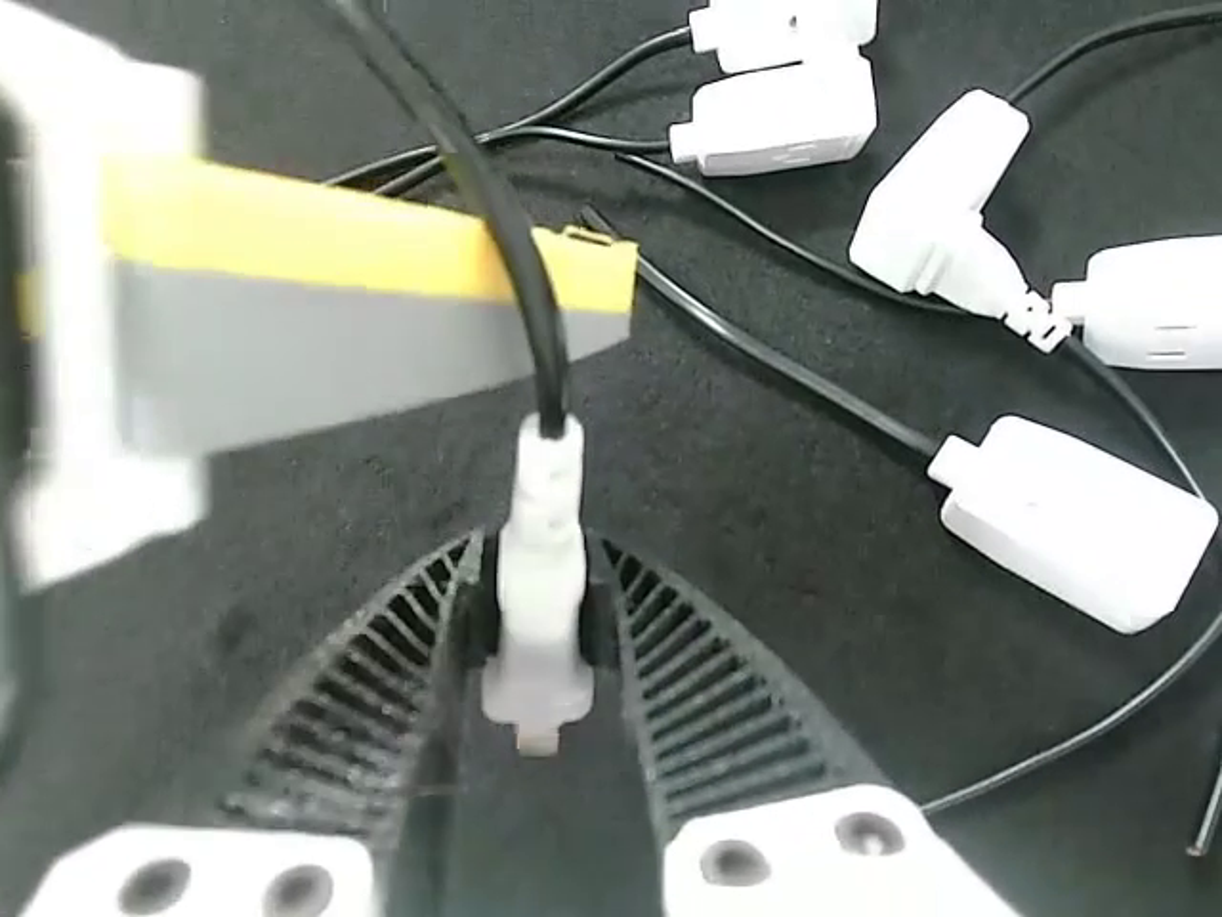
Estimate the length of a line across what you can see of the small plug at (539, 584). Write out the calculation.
Physical size ≈ 1.2 cm
Endpoints: (497, 584), (585, 584)
Apparent size = 585 − 497 = 88 px
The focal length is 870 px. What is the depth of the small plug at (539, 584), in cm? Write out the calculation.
Depth = focal length × physical size ÷ apparent size = 870 × 1.2 ÷ 88 = 11.9 cm
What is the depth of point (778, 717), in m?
0.09
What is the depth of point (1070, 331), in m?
0.21
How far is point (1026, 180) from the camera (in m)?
0.24
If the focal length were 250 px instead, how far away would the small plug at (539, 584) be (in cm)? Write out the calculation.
Depth = focal length × physical size ÷ apparent size = 250 × 1.2 ÷ 88 = 3.4 cm
